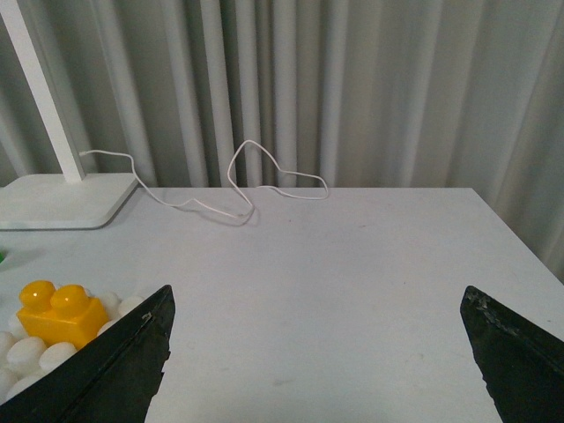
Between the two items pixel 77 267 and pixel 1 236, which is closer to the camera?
pixel 77 267

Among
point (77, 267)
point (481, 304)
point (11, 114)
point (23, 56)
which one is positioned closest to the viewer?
point (481, 304)

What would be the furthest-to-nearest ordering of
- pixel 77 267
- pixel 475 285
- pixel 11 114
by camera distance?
pixel 11 114 → pixel 77 267 → pixel 475 285

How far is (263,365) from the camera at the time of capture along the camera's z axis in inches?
12.15

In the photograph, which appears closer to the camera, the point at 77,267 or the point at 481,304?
the point at 481,304

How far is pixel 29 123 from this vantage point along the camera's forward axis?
617mm

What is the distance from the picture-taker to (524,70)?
504 millimetres

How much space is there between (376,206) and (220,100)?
294 mm

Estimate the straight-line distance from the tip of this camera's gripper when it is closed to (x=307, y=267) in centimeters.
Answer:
32.5

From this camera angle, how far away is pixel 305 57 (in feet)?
1.762

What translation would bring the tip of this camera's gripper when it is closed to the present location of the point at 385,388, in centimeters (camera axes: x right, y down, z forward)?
(7.7, 12.0, 18.7)

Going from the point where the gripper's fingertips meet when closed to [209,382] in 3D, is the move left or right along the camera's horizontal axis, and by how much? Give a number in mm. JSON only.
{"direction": "left", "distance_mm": 70}

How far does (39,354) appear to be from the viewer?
29.2 centimetres

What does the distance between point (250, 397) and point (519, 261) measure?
35.8 cm

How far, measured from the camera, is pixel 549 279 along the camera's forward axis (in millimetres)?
396

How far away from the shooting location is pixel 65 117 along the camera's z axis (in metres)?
0.543

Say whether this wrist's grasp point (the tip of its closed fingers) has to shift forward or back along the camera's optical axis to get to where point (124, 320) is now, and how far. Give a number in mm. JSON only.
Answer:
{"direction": "back", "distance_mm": 18}

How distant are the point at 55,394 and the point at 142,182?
1.904 ft

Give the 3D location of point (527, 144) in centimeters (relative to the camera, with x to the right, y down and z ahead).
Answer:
(40.5, -11.9, 57.4)

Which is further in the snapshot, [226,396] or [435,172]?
[435,172]

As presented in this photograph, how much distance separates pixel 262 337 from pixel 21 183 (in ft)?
1.735

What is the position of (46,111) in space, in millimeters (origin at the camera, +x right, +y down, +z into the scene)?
(-355, -157, 523)

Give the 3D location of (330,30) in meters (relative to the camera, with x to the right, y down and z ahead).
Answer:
(0.070, -0.268, 0.503)

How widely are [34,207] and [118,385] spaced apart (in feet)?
1.873

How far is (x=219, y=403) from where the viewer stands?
27.9cm

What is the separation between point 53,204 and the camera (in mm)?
531

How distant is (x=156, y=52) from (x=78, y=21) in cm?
12.0
